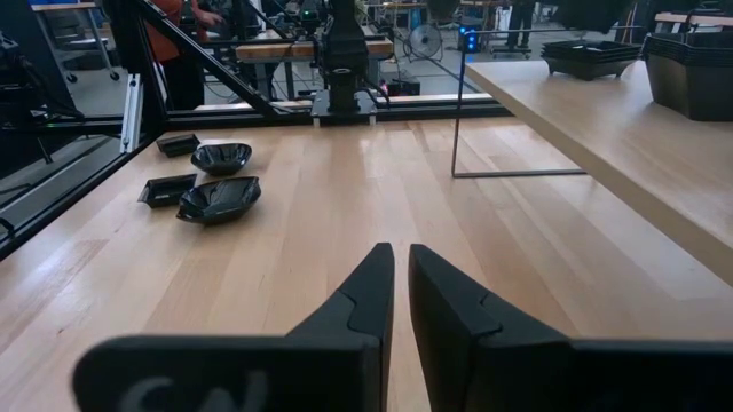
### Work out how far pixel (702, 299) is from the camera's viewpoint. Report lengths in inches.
It's 12.3in away.

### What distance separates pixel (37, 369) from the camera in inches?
About 10.7in from the camera.

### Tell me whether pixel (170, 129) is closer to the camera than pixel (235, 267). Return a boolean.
False

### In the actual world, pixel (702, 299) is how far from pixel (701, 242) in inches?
Roughly 8.1in in a straight line.

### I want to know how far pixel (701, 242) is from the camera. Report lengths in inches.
Estimated at 6.6in.

